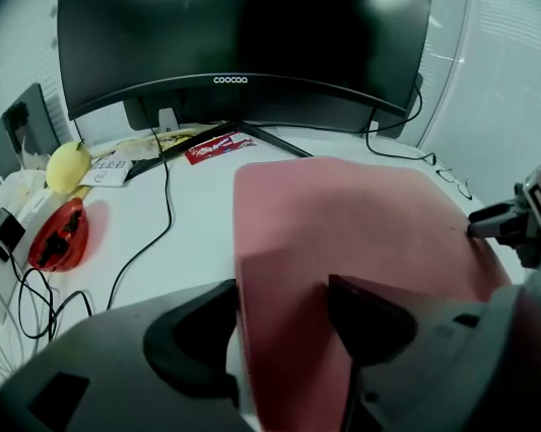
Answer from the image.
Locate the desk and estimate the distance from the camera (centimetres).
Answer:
column 179, row 240, 13 cm
